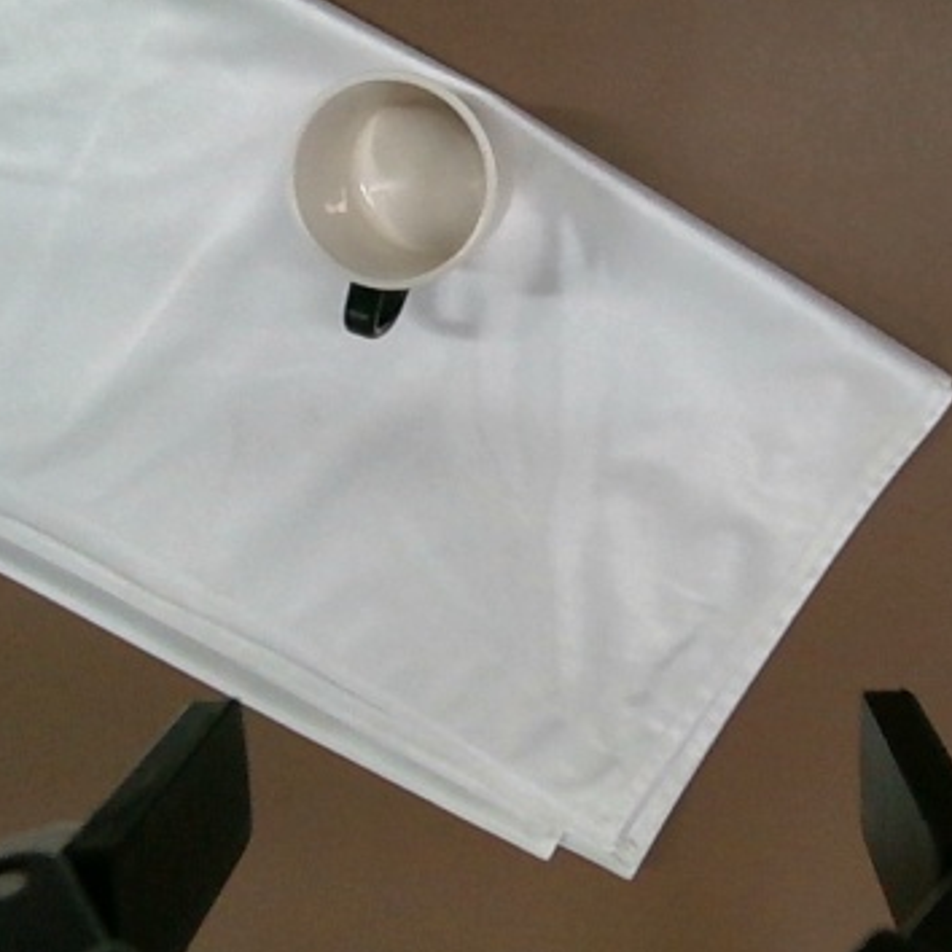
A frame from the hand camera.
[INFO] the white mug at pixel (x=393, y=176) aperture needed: 10.0 cm.
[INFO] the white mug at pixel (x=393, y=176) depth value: 53.5 cm.
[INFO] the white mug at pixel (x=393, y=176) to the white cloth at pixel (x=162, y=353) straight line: 15.9 cm.
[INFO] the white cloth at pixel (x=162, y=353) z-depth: 55.4 cm.
